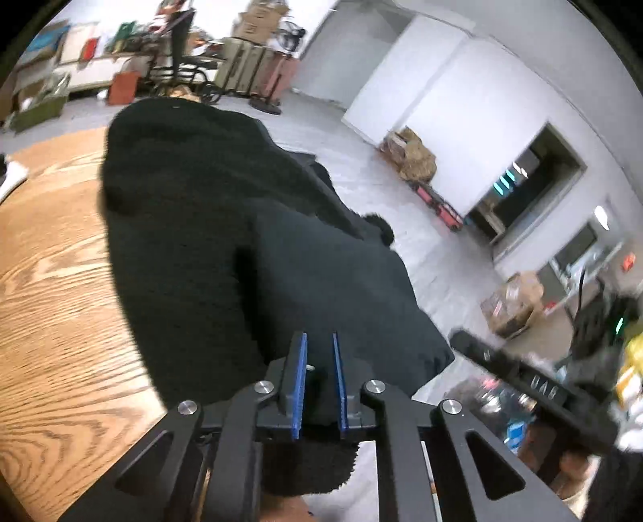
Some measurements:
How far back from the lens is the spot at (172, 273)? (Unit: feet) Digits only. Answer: 0.5
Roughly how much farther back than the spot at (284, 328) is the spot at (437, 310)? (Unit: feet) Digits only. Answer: 3.8
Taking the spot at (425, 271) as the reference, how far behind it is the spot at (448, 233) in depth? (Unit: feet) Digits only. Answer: 2.9
